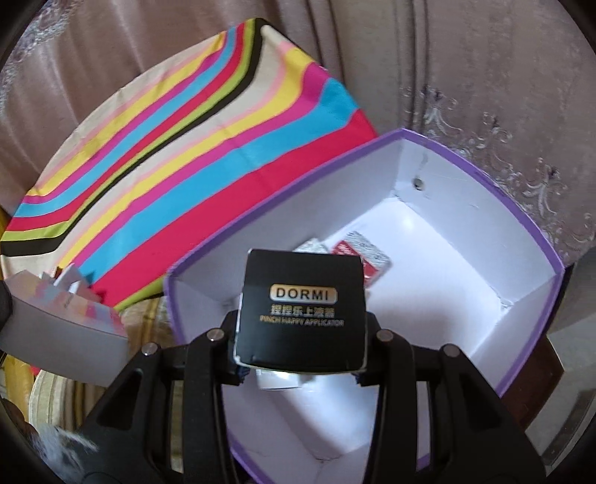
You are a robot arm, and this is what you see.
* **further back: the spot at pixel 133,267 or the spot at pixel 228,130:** The spot at pixel 228,130.
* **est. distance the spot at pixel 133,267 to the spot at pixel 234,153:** 19.0 cm.
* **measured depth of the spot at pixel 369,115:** 79.7 cm.
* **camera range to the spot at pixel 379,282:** 25.4 cm.
